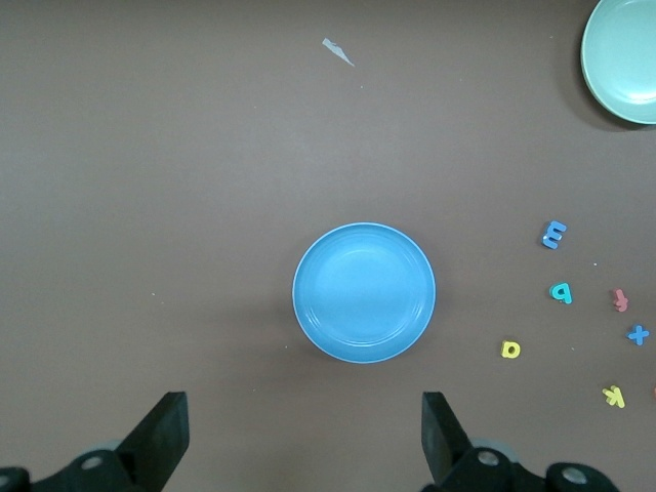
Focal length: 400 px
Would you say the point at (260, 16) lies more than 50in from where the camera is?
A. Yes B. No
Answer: B
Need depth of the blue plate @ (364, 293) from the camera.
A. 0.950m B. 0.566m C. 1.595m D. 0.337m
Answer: B
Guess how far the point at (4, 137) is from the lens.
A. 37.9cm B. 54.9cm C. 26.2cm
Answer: B
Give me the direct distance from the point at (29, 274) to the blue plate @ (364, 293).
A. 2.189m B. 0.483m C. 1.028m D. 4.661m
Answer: B
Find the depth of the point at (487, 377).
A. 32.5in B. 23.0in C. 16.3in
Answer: B
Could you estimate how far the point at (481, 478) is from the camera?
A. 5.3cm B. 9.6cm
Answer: B
